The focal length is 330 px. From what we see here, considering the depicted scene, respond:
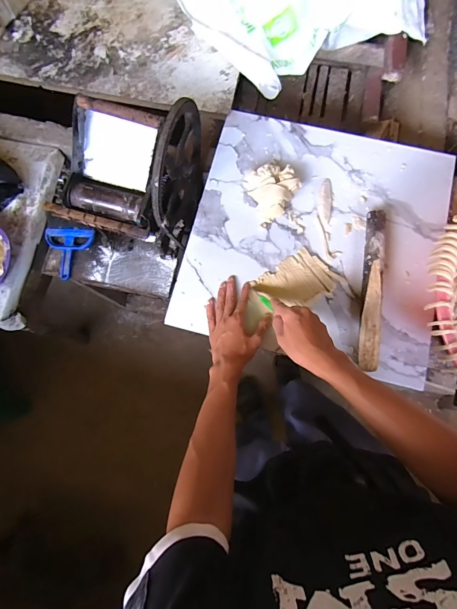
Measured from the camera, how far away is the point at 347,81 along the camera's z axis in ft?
3.948

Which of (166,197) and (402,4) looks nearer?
(166,197)

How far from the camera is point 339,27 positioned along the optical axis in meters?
0.917

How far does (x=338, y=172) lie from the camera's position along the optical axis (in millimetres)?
692

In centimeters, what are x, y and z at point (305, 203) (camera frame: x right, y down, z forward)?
(15.9, -20.8, 67.8)

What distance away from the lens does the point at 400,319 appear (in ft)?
2.051

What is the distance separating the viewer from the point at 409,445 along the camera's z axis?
374 millimetres

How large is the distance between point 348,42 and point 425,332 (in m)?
0.910

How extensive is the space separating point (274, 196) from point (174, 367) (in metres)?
1.055

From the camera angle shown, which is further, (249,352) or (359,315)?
(359,315)

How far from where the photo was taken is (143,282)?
0.893 m

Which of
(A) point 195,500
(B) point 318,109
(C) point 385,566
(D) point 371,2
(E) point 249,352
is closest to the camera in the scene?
(C) point 385,566

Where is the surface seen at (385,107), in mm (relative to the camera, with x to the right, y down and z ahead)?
(581, -731, 1218)

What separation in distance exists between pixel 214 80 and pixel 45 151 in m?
0.559

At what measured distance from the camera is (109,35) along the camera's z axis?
1.042m

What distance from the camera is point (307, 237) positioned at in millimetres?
663

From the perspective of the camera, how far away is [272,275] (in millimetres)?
648

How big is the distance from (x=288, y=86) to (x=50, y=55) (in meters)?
0.807

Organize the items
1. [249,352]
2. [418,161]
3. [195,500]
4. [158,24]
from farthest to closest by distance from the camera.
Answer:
[158,24] → [418,161] → [249,352] → [195,500]

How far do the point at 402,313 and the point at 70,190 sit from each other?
71.5cm

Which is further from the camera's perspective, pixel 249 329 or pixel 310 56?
pixel 310 56

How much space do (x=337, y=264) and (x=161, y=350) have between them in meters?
1.042

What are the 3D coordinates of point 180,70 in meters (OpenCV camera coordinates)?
(-0.149, -0.720, 1.011)
